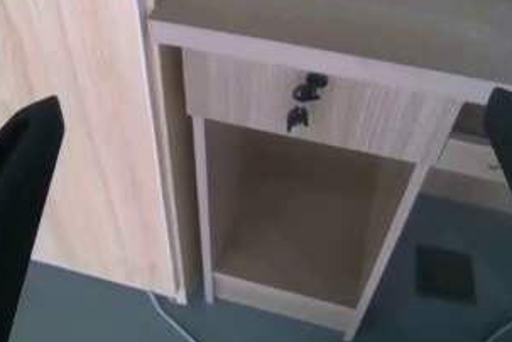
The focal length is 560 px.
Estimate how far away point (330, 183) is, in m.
1.096
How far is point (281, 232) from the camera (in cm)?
103.6
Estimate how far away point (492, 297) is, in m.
1.037
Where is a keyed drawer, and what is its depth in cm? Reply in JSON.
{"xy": [367, 117], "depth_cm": 58.6}
